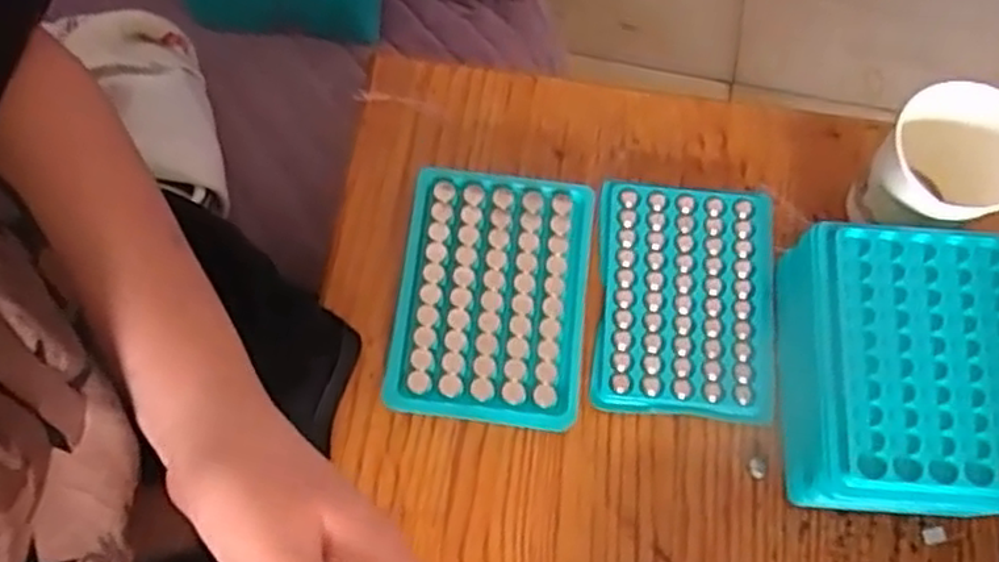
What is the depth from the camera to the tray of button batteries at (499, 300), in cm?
44.1
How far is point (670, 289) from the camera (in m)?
0.445
